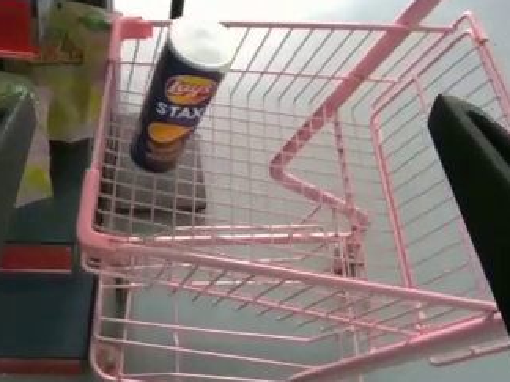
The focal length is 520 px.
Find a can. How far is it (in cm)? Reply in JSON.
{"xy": [197, 54], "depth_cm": 48.4}
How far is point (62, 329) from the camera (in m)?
0.967
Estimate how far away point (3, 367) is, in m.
0.958
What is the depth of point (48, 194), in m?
0.691
